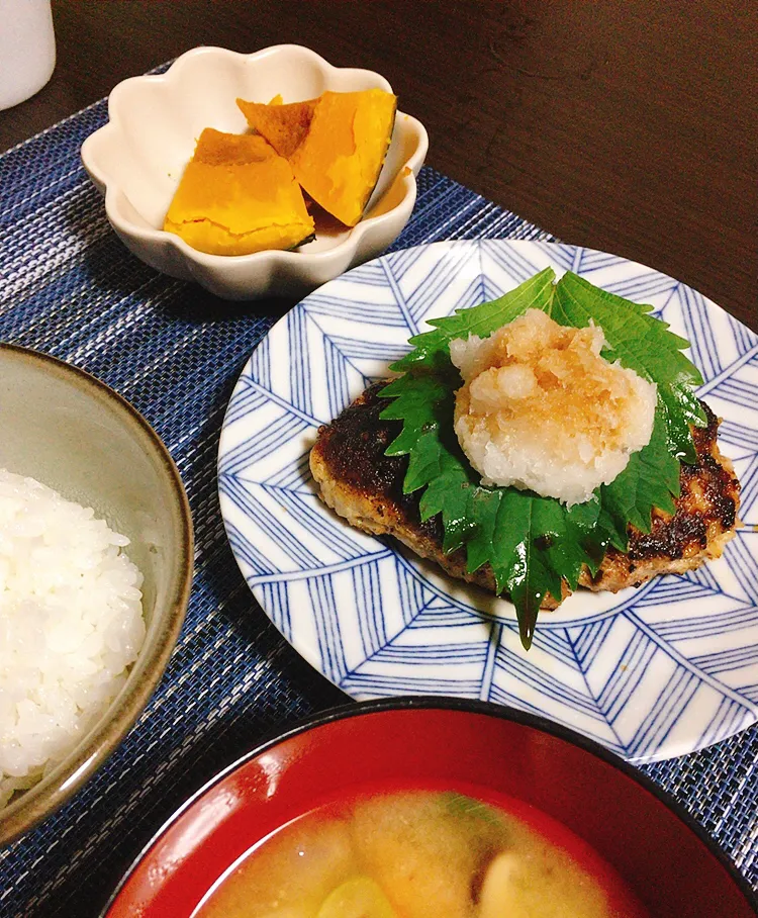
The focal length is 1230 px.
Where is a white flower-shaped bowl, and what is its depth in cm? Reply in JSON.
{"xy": [209, 102], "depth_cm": 50.3}
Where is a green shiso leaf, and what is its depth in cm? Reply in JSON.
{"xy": [527, 517], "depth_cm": 38.1}
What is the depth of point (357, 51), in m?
0.590
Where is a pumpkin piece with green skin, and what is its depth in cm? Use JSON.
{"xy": [333, 146], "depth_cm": 46.2}
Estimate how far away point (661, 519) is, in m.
0.383
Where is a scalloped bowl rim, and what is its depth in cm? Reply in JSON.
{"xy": [266, 254], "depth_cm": 42.5}
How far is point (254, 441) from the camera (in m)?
0.402
